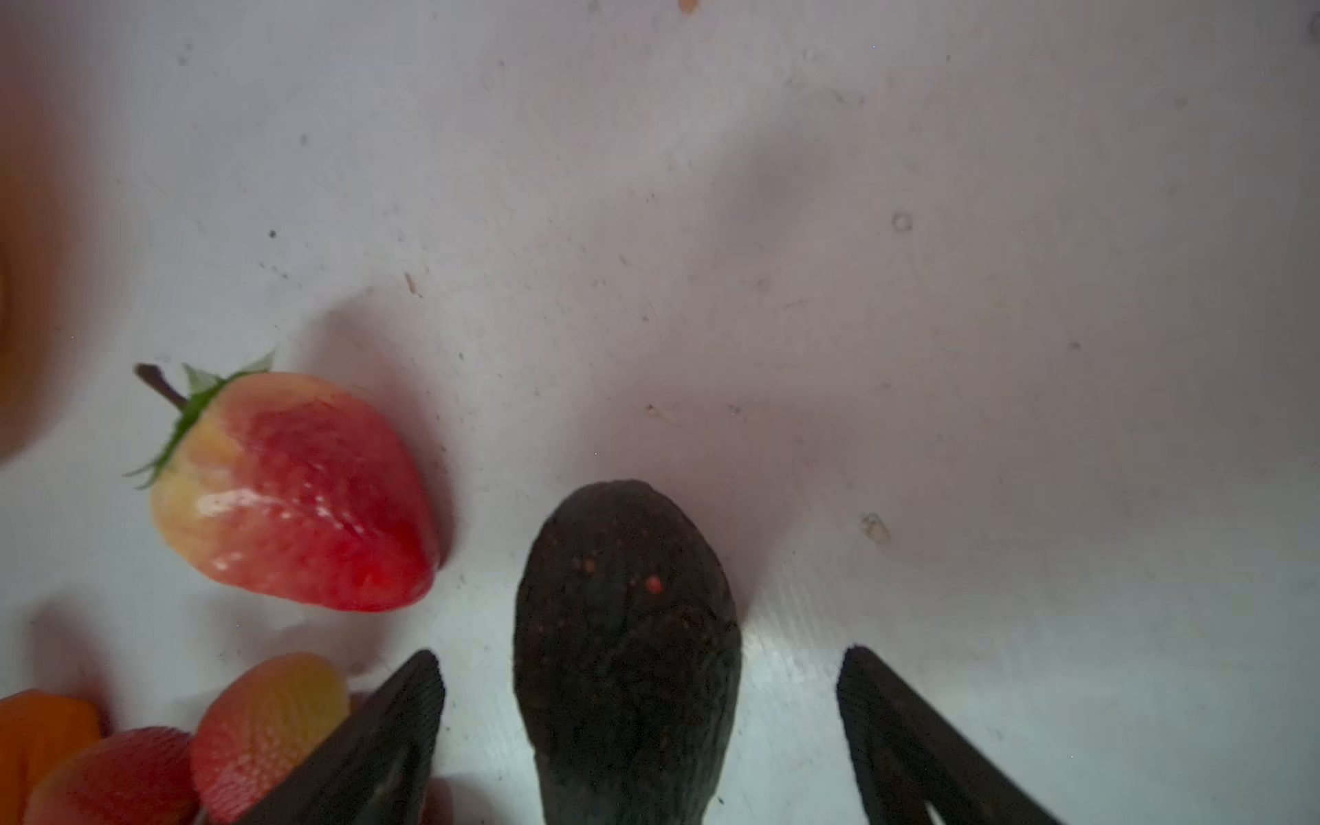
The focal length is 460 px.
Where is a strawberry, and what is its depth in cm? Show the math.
Position in the image: (291, 505)
Edge pixels: (288, 373), (292, 599)
Apparent span = √((292 − 288)² + (599 − 373)²) = 226 px
Physical span ≈ 5.8 cm
Distance = focal length × physical span / apparent span = 460 × 5.8 / 226 = 11.8 cm
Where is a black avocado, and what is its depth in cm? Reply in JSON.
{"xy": [625, 623], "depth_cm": 9.0}
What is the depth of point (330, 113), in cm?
14.9
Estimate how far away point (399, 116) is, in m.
0.142
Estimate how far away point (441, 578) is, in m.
0.155
